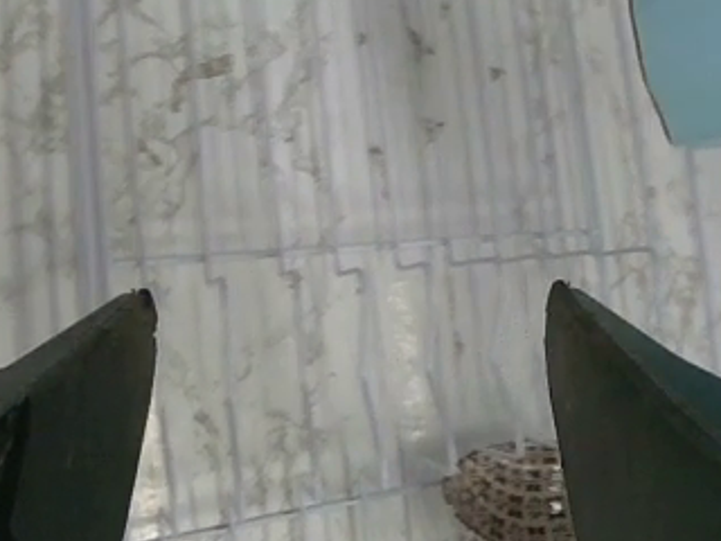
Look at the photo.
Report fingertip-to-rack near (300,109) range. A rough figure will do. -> 0.28 m
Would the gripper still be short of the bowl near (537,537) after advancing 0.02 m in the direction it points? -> Yes
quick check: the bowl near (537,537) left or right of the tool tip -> Right
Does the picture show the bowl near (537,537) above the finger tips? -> No
